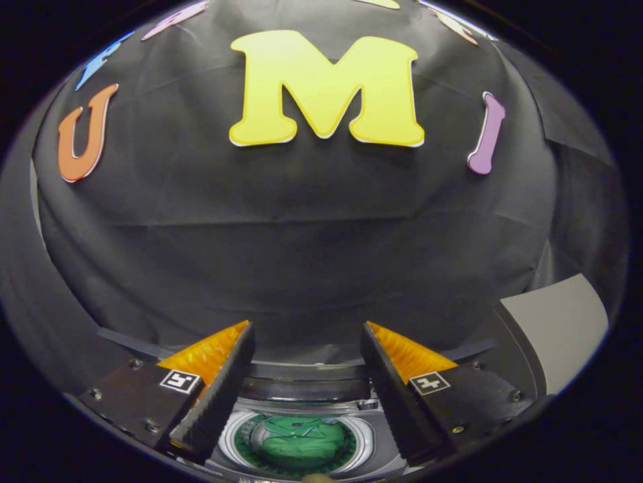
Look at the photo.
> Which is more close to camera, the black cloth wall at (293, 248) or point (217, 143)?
point (217, 143)
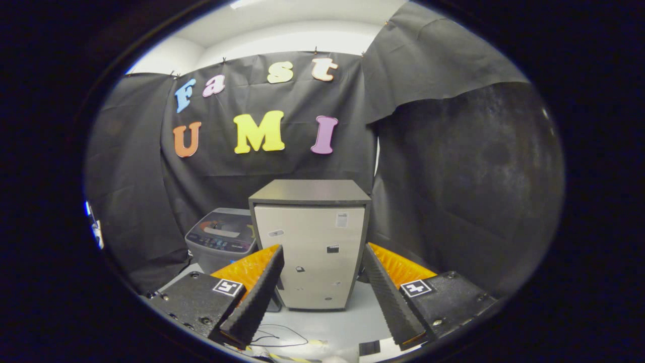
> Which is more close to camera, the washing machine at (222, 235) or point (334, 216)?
point (334, 216)
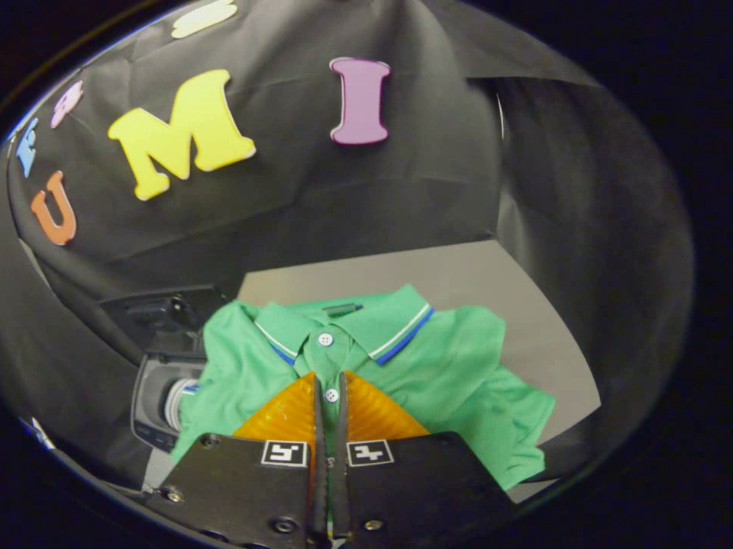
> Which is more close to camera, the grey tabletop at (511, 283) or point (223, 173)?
the grey tabletop at (511, 283)
